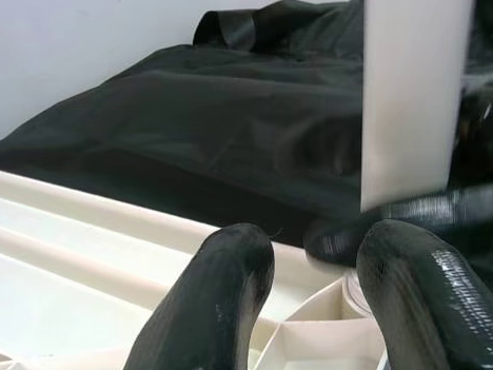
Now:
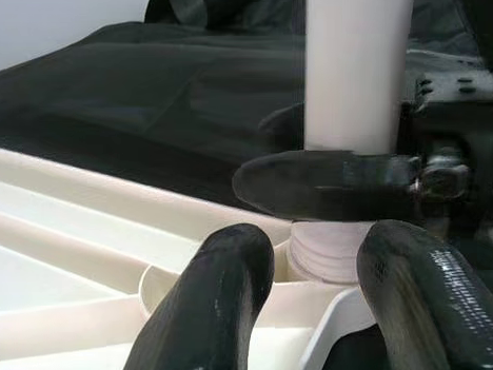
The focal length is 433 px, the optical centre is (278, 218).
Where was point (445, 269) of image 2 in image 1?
on the gripper
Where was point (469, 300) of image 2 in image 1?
on the gripper
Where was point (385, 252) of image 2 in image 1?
on the gripper
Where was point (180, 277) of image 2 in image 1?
on the gripper
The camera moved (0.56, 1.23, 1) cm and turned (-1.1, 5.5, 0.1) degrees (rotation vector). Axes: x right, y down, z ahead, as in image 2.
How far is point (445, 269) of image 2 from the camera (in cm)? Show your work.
In image 1: it moves with the camera, so can't triangulate
Depth by eye ≈ 7.0 cm
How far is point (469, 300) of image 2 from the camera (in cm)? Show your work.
In image 1: it moves with the camera, so can't triangulate
Depth by eye ≈ 6.3 cm
